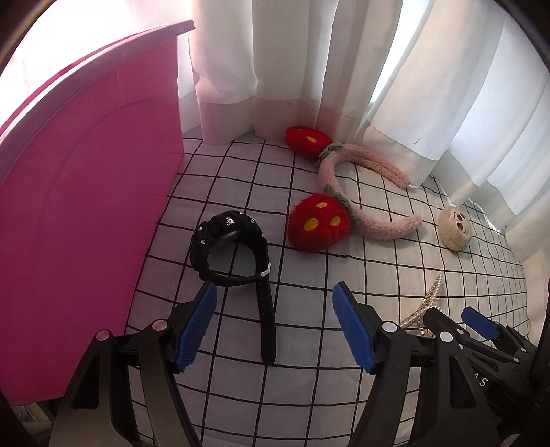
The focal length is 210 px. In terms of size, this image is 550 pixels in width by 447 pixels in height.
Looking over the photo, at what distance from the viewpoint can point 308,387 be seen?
14.8 centimetres

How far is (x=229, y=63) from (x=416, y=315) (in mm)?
344

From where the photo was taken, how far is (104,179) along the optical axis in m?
0.10

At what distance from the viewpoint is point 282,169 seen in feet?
0.88

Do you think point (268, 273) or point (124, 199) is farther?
point (268, 273)

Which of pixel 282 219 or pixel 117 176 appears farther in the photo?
pixel 282 219

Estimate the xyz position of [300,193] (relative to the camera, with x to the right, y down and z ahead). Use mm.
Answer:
(31, -44, 251)

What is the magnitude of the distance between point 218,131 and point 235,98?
5.5 cm

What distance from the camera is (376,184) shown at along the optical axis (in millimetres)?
279

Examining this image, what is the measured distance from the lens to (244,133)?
0.958 feet

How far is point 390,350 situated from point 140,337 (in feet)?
0.31

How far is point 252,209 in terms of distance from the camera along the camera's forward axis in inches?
9.14

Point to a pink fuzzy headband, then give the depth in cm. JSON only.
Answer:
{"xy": [329, 173], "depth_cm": 23.2}

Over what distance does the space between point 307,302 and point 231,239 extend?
92mm

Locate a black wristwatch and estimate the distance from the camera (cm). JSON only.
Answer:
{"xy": [230, 254], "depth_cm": 20.3}

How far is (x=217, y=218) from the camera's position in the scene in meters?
0.16

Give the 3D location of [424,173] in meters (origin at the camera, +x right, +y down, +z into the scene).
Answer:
(0.230, -0.087, 0.258)

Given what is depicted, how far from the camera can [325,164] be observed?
0.24m

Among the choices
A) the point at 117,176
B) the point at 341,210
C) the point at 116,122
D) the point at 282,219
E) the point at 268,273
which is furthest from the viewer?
the point at 282,219

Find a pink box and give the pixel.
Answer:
(85, 192)
